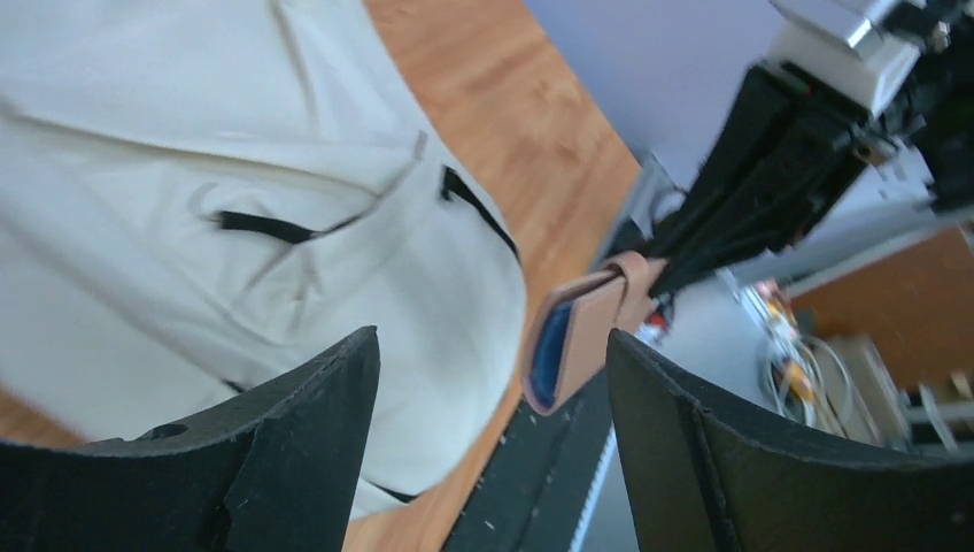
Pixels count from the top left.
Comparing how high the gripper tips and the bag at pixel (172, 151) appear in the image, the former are lower.
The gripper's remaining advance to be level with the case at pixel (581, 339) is 0.05 m.
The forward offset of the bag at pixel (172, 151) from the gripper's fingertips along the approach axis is 0.13 m.
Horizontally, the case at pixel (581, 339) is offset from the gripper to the right.
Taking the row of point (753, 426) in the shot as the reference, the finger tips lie above it.
